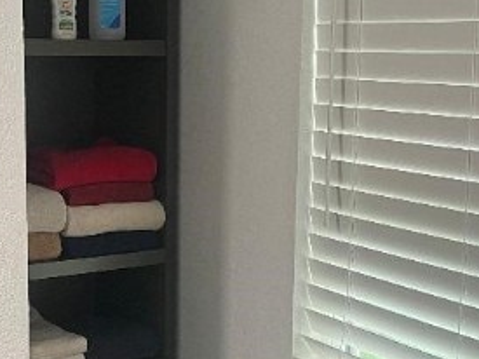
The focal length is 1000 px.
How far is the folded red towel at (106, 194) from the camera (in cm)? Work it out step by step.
Endpoints: (61, 196), (155, 189)
Real size ≈ 23.5 cm
Size in pixels = √((155 − 61)² + (196 − 189)²) = 94 px
Distance from the camera = focal length × real size / size in pixels = 1000 × 23.5 / 94 = 250.0 cm
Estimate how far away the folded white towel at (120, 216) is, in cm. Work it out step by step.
Endpoints: (65, 222), (165, 215)
Real size ≈ 24.8 cm
Size in pixels = √((165 − 65)² + (222 − 215)²) = 100 px
Distance from the camera = focal length × real size / size in pixels = 1000 × 24.8 / 100 = 248.0 cm
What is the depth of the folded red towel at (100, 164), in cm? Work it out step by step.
Endpoints: (28, 173), (156, 160)
Real size ≈ 32.1 cm
Size in pixels = √((156 − 28)² + (173 − 160)²) = 129 px
Distance from the camera = focal length × real size / size in pixels = 1000 × 32.1 / 129 = 248.8 cm
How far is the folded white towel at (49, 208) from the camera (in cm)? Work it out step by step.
Endpoints: (32, 184), (32, 233)
Real size ≈ 11.7 cm
Size in pixels = 233 − 184 = 49 px
Distance from the camera = focal length × real size / size in pixels = 1000 × 11.7 / 49 = 238.8 cm
